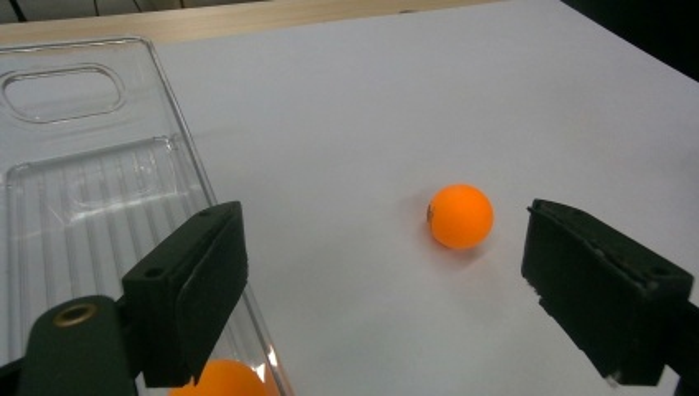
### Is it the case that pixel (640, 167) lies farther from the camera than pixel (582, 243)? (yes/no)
Yes.

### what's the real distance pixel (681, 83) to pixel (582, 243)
54.0 centimeters.

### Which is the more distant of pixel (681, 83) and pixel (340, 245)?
Pixel (681, 83).

